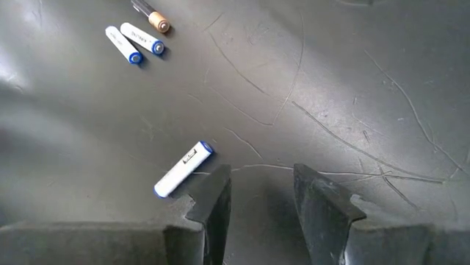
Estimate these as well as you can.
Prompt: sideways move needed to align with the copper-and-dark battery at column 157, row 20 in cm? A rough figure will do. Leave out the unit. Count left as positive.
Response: 7

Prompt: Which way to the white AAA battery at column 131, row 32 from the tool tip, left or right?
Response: left

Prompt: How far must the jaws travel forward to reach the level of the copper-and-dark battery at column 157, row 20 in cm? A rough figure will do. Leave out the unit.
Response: 10

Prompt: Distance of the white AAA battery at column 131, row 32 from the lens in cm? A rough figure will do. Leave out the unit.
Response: 18

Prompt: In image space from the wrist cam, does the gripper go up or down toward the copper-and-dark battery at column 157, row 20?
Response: up

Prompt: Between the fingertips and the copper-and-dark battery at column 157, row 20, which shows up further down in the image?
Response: the fingertips

